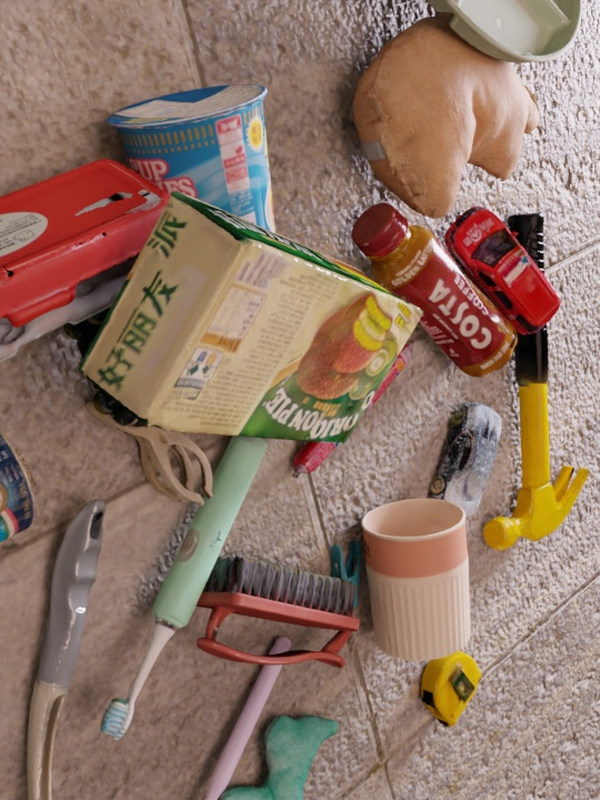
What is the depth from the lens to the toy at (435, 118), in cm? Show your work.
Opposite edges: (368, 66), (511, 176)
Actual span across the view ~ 14.2 cm
Apparent span = sqrt((511 - 368)**2 + (176 - 66)**2) = 180 px
Focal length ~ 1020 px
Depth = focal length * actual span / apparent span = 1020 * 14.2 / 180 = 80.5 cm
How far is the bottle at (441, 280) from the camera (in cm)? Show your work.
Opposite edges: (361, 212), (504, 365)
Actual span across the view ~ 16.6 cm
Apparent span = sqrt((504 - 361)**2 + (365 - 212)**2) = 209 px
Depth = focal length * actual span / apparent span = 1020 * 16.6 / 209 = 81.0 cm
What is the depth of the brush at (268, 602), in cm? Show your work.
Opposite edges: (198, 601), (358, 629)
Actual span across the view ~ 11.7 cm
Apparent span = sqrt((358 - 198)**2 + (629 - 601)**2) = 162 px
Depth = focal length * actual span / apparent span = 1020 * 11.7 / 162 = 73.7 cm
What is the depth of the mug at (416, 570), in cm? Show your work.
Opposite edges: (412, 498), (424, 661)
Actual span across the view ~ 13.3 cm
Apparent span = sqrt((424 - 412)**2 + (661 - 498)**2) = 163 px
Depth = focal length * actual span / apparent span = 1020 * 13.3 / 163 = 83.2 cm
